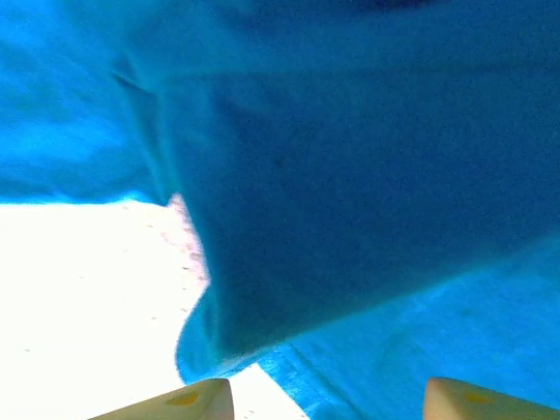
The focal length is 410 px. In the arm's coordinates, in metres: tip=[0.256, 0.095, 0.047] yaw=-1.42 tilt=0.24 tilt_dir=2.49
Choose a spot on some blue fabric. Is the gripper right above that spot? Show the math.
Blue fabric: pixel (374, 155)
Spot straight below the gripper: (346, 296)
Gap right in the image ≈ 0.006 m
Gap up in the image ≈ 0.044 m
Image right, in the arm's axes = (cos(yaw), sin(yaw)) = (cos(-1.42), sin(-1.42)) = (0.150, -0.989)
Image up, in the arm's axes = (-sin(yaw), cos(yaw)) = (0.989, 0.150)
Move = gap right × image right + gap up × image up = 0.006 × (0.150, -0.989) + 0.044 × (0.989, 0.150) = (0.044, 0.001) m
Target = tip + move = (0.256, 0.095) + (0.044, 0.001) = (0.300, 0.096) m
Distance to move = √(0.044² + 0.001²) = 0.044 m
Lined up (within 0.02 m)? 0.044 ≥ 0.02, so no
